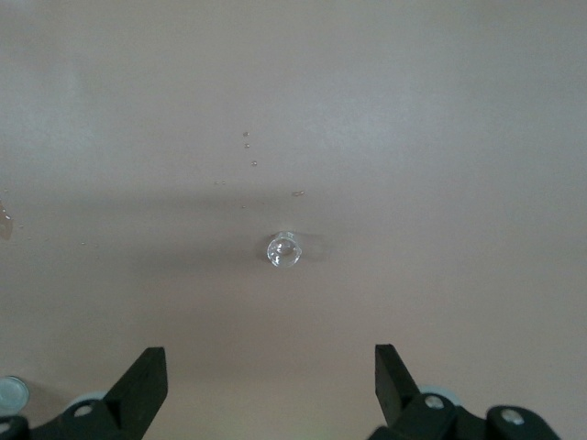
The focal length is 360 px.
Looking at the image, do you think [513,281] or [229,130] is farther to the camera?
[513,281]

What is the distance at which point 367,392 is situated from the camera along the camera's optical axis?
0.668 metres

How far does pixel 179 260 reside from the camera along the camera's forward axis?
62.3 cm

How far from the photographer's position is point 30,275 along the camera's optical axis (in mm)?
633

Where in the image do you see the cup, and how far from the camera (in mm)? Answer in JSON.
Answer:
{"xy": [282, 249], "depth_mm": 618}

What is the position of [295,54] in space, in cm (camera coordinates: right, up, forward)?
(0.0, 26.3, 55.6)

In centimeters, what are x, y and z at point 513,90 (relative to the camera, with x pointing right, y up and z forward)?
(34.7, 20.9, 56.1)

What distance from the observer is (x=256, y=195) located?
60.0 centimetres

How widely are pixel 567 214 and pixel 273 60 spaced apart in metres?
0.554

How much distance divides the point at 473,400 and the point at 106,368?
0.698m

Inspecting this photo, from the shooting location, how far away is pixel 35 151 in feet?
1.937

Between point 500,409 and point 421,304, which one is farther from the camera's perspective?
point 421,304

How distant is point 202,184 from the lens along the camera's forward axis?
0.598 meters

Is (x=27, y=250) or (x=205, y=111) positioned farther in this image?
(x=27, y=250)

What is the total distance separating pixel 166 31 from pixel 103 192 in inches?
11.19

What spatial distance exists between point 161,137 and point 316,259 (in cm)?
33.1

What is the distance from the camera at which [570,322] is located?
63.4cm

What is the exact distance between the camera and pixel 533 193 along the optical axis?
0.592 meters
